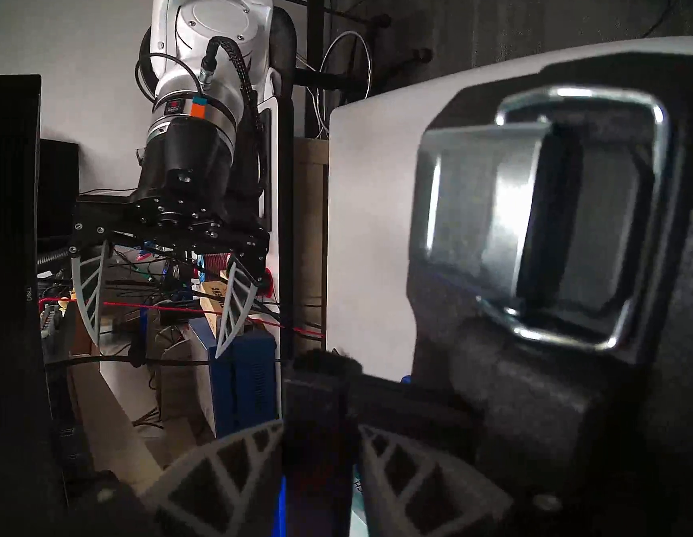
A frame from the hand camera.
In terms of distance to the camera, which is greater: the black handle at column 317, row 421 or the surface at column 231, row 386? The surface at column 231, row 386.
